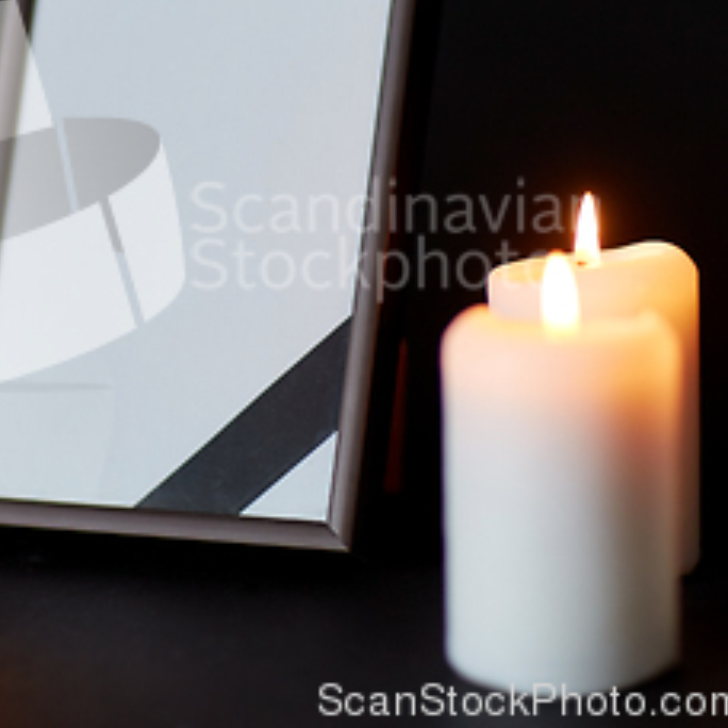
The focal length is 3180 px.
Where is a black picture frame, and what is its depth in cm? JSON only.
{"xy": [378, 241], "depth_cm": 89.5}
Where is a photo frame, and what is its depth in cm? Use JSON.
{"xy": [231, 158], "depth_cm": 91.8}
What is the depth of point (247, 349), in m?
0.905
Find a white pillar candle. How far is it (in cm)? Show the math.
Location: (560, 496)
Endpoints: (557, 257), (563, 684)
Size in the image = √((563 - 557)² + (684 - 257)²) = 427 px
Real size ≈ 10.8 cm
Distance from the camera = focal length · real size / size in the image = 3180 · 10.8 / 427 = 80.4 cm
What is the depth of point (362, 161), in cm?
90.3
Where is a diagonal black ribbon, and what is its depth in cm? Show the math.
Location: (263, 439)
Endpoints: (138, 509), (349, 336)
Size in the image = √((349 - 138)² + (509 - 336)²) = 273 px
Real size ≈ 7.7 cm
Distance from the camera = focal length · real size / size in the image = 3180 · 7.7 / 273 = 89.7 cm
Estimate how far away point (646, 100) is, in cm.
106.5
